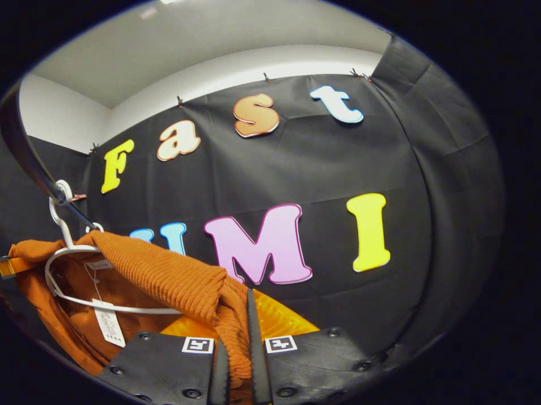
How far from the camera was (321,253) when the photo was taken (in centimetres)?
53.2

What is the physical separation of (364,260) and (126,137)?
1360 mm

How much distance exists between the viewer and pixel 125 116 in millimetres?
1280

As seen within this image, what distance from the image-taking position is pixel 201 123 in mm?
712

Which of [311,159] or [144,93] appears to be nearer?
[311,159]

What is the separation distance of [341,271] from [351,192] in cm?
29.1

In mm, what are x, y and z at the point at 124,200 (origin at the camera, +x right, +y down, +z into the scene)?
(-691, -15, 659)

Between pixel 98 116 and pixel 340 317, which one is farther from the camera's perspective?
pixel 98 116

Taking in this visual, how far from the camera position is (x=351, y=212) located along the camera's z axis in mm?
556

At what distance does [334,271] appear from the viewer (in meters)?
0.515

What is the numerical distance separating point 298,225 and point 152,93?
214.0cm

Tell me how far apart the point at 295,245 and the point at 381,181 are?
16.24 inches

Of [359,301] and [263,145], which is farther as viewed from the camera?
[263,145]

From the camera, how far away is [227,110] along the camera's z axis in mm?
713

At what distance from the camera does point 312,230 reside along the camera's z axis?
1.817ft

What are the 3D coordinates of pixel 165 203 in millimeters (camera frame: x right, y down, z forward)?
(-423, 1, 638)

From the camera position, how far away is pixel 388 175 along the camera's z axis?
577 millimetres

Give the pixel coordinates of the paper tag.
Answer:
[109,324]
